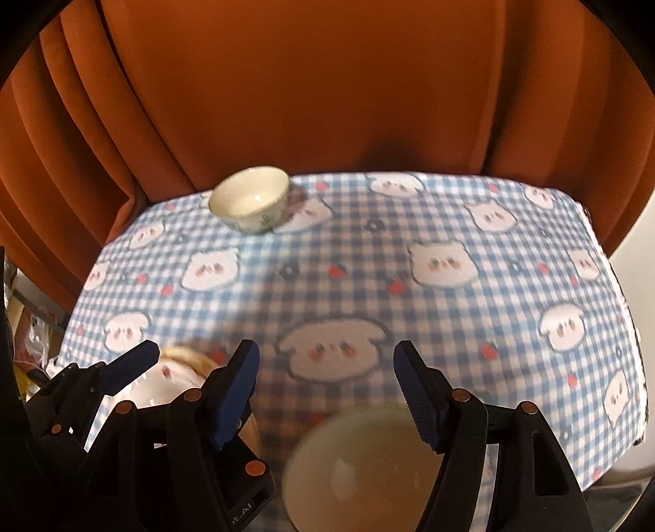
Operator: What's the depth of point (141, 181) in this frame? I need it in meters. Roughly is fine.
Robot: about 0.40 m
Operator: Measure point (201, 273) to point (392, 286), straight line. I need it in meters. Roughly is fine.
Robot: about 0.27 m
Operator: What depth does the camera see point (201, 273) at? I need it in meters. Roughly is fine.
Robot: about 0.35 m
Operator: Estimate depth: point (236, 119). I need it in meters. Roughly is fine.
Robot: about 0.34 m
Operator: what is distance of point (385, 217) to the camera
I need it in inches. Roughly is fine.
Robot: about 15 in
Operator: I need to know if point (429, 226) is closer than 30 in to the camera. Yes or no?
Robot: yes
